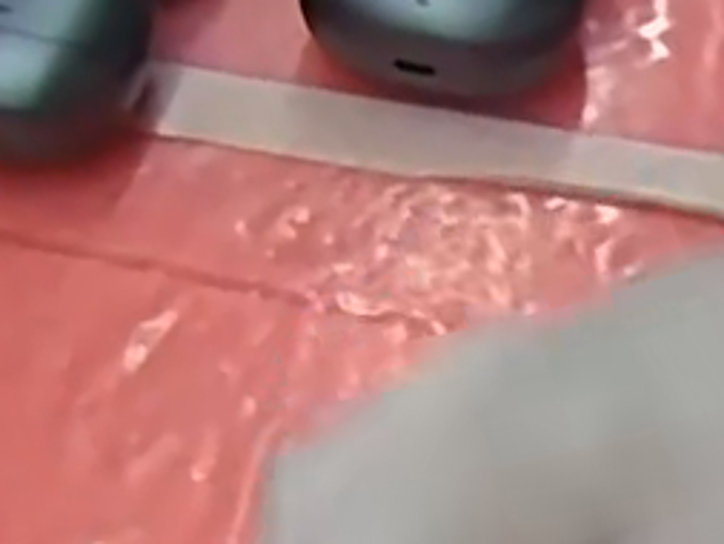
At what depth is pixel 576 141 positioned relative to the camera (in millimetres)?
350

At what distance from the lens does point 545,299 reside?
0.33 m

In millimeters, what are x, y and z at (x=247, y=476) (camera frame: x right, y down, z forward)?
(-20, 35, 303)

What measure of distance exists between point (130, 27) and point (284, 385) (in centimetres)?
8.3

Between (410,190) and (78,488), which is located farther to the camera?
(410,190)

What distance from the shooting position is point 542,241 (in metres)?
0.33

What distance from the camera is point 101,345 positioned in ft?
1.05

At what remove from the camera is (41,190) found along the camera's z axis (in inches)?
13.34

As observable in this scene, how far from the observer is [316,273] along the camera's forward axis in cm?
33.0

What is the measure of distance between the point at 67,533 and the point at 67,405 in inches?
1.05

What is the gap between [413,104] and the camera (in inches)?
14.04

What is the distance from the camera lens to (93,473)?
30.6 cm

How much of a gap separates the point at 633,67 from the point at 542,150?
0.03 meters

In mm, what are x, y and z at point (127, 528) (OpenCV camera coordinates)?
(-39, 43, 297)

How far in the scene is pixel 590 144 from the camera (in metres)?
0.35

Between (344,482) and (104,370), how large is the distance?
159 millimetres

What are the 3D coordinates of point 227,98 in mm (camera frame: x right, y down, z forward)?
(-27, -35, 359)

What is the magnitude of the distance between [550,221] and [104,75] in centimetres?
9.0

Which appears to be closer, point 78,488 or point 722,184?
point 78,488

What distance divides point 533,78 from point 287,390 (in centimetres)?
8.2
